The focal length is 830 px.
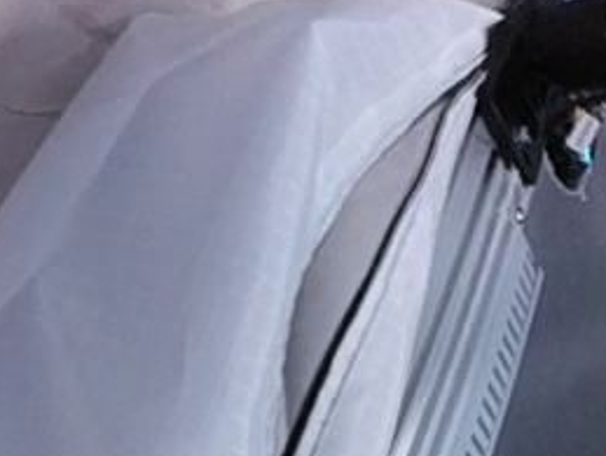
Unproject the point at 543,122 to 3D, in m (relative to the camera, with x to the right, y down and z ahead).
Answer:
(0.147, -0.066, 0.490)

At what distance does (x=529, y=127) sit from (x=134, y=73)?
340 millimetres

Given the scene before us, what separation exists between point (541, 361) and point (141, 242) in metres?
0.386

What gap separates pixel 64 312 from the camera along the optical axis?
14.8cm

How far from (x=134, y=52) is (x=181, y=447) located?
10.6 centimetres

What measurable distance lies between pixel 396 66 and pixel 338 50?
0.019 metres

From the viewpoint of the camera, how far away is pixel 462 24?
0.691 feet

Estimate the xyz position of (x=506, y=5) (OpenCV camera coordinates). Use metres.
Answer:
(0.135, -0.147, 0.523)

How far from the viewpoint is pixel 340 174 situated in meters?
0.179

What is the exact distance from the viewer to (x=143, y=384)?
0.136m

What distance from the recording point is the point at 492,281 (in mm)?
440

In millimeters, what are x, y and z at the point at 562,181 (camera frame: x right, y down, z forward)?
(176, -34, 546)

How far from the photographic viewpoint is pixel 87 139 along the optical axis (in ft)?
0.573

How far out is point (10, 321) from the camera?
15.1cm

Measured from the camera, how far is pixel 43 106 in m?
0.226

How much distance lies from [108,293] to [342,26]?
0.082 m

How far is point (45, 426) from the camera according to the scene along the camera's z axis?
0.454 feet
